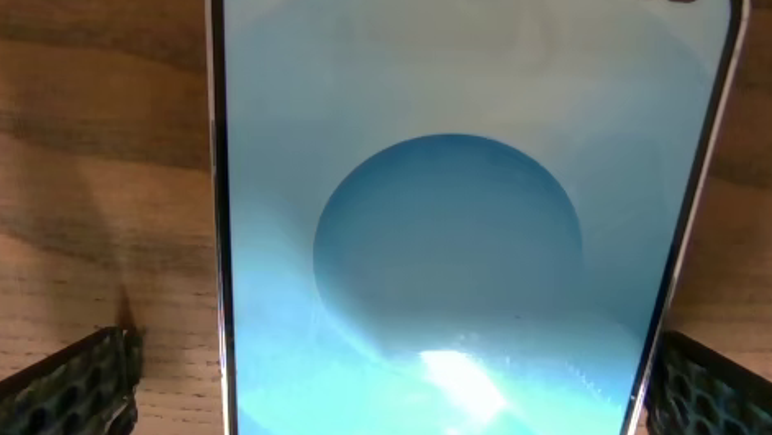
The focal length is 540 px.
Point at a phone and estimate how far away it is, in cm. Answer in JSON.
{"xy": [472, 207], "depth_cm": 8.1}
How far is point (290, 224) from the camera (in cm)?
8.2
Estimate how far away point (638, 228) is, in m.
0.083
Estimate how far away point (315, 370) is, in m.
0.091
